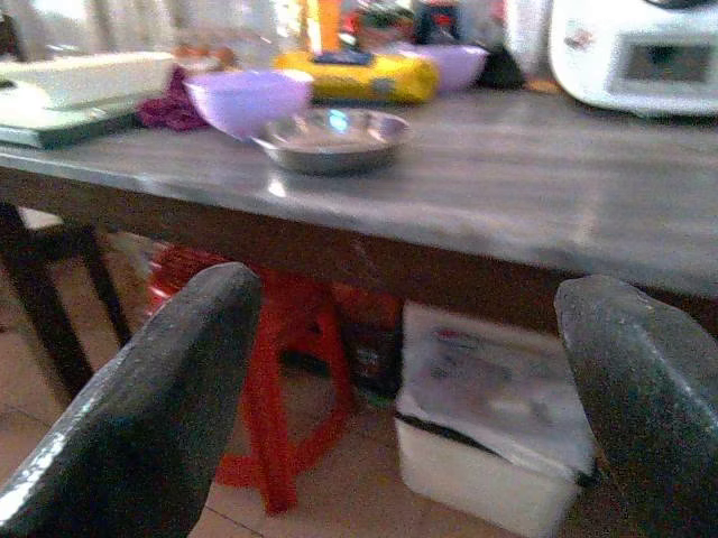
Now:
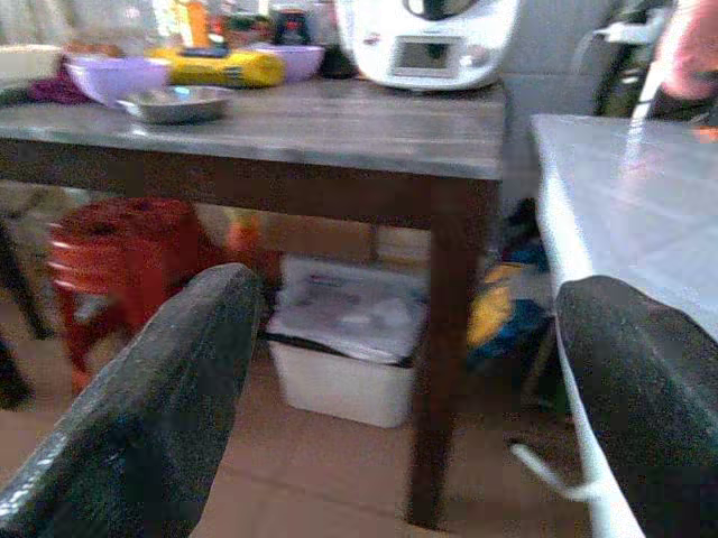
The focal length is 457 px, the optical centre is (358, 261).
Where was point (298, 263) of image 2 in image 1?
[423, 312]
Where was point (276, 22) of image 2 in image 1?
[420, 17]
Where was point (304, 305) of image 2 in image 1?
[439, 377]
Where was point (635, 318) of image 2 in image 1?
on the gripper
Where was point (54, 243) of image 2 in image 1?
[153, 288]
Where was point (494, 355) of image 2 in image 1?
out of view
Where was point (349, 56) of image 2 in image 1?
[520, 60]
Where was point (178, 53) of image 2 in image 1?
[311, 60]
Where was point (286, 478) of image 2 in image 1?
out of view
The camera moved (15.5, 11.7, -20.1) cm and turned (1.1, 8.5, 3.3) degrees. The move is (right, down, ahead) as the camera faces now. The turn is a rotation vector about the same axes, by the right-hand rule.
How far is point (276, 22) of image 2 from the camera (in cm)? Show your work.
In image 1: (420, 17)
Lens distortion: small
Corrected for the turn = (420, 17) rotated by (-1.1, -8.5, -3.3) degrees = (338, 29)
Parallax in x = 338 − 276 = 62 px
Pixels from centre = 338 − 358 = -20 px
Depth = (focal length × move right − pixels from centre × move ahead) / parallax = (457 × 15.5 − (-20) × (-20.1)) / 62 = (7083.5 − 402) / 62 = 6681.5 / 62 = 107.8 cm
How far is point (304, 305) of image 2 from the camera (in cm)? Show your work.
In image 1: (439, 377)
Lens distortion: small
Corrected for the turn = (439, 377) rotated by (-1.1, -8.5, -3.3) degrees = (377, 382)
Parallax in y = 382 − 305 = 77 px
Pixels from centre = 382 − 261 = 121 px
Depth = (focal length × move down − pixels from centre × move ahead) / parallax = (457 × 11.7 − 121 × (-20.1)) / 77 = (5346.9 − (-2432.1)) / 77 = 7779 / 77 = 101.0 cm
